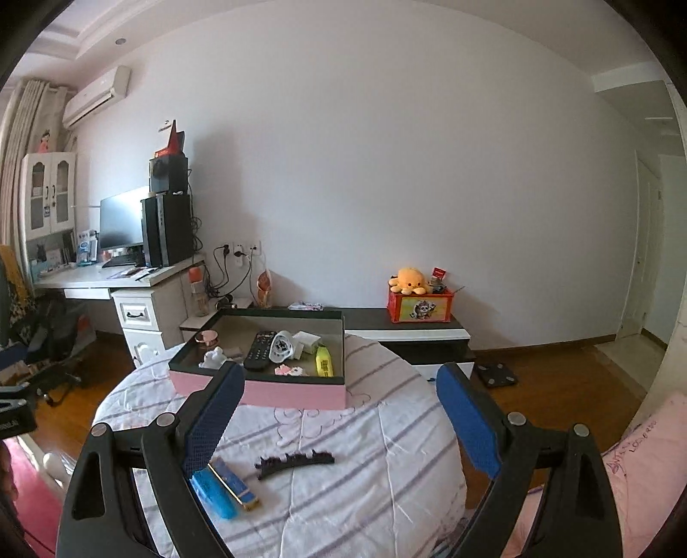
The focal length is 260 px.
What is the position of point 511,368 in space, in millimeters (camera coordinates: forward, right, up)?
(1514, 1211, -516)

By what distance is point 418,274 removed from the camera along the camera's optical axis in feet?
4.211

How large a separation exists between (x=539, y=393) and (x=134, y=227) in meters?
2.721

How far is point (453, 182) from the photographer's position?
1.314 meters

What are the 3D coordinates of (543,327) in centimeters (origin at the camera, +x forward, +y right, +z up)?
(159.1, 159.6, -26.0)

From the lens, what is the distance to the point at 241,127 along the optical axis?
1219mm

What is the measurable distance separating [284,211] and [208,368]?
1.174 metres

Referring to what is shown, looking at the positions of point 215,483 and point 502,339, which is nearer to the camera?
point 215,483

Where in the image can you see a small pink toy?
[291,370]

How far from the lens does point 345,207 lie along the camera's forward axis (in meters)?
1.368

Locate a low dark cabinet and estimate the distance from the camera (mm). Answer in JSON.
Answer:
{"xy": [408, 331], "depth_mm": 1252}

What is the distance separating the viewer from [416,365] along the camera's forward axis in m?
1.206

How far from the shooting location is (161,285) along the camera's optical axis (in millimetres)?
1033

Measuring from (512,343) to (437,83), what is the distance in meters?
1.838

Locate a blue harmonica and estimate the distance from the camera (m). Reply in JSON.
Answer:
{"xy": [232, 481], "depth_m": 0.216}

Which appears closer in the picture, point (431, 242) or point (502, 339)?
point (431, 242)

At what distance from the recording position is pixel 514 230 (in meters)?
1.382

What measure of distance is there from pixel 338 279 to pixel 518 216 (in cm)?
122.8

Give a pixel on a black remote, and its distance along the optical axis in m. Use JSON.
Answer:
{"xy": [259, 350], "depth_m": 0.465}

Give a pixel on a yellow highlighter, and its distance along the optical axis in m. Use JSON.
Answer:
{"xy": [323, 362], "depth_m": 0.442}

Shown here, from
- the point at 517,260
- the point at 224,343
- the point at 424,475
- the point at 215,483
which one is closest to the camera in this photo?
the point at 215,483

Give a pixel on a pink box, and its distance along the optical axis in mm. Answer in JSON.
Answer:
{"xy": [296, 393], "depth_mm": 348}

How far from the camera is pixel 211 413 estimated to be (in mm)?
77
